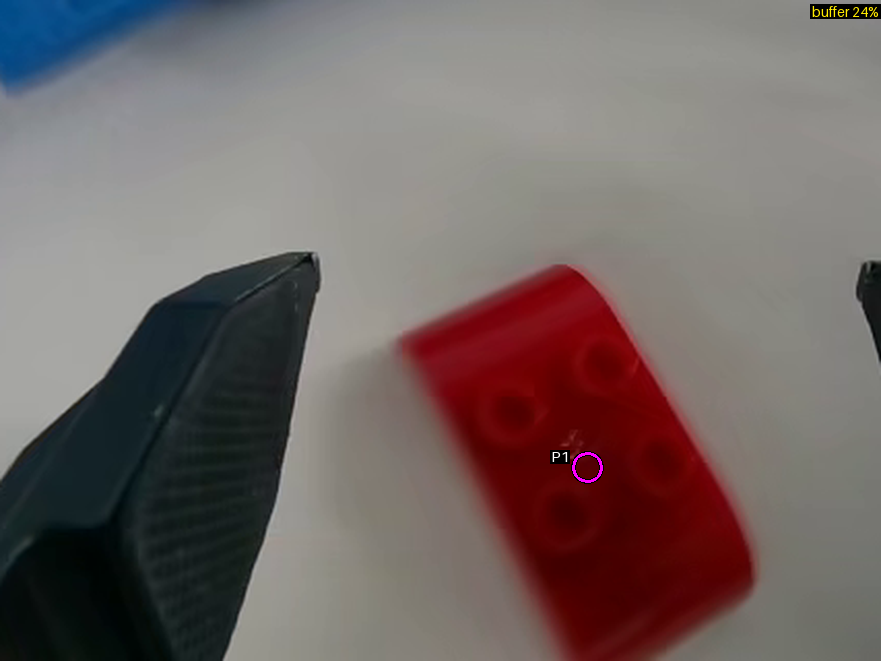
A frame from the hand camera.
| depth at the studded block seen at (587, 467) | 4.4 inches |
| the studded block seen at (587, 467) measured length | 2.2 inches |
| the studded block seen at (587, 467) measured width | 1.1 inches |
